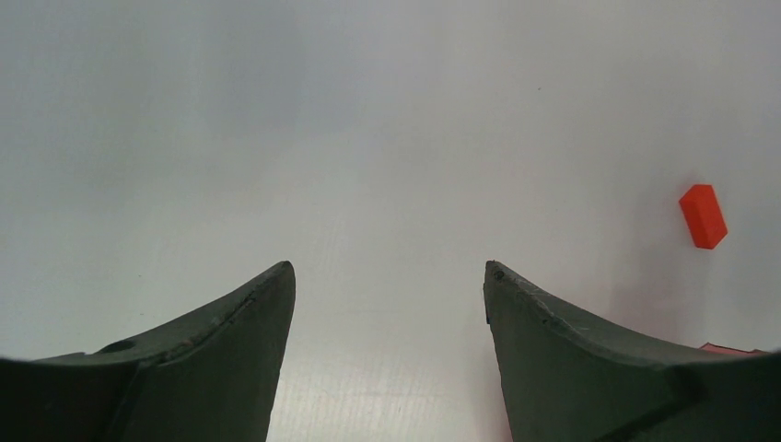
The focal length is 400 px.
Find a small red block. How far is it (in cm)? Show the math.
Pixel: (698, 203)
Edges: (692, 186), (715, 247)
Apparent span = sqrt((715 - 692)^2 + (247 - 186)^2) = 65 px
True span: about 5.6 cm
Depth = focal length * true span / apparent span = 400 * 5.6 / 65 = 34.5 cm
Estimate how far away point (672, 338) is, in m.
0.339
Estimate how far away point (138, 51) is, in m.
0.170
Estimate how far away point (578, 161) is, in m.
0.275
